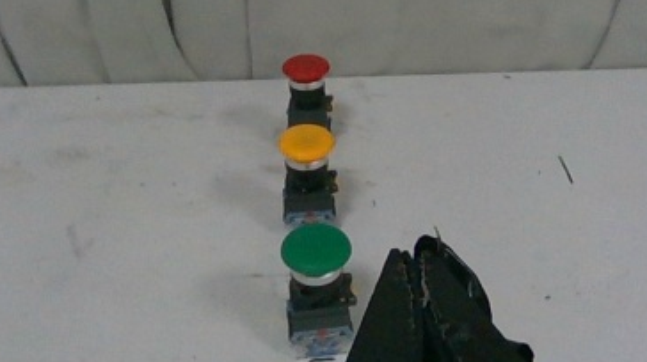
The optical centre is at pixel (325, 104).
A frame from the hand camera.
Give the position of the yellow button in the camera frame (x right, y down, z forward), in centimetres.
(-1.2, 2.7, 47.1)

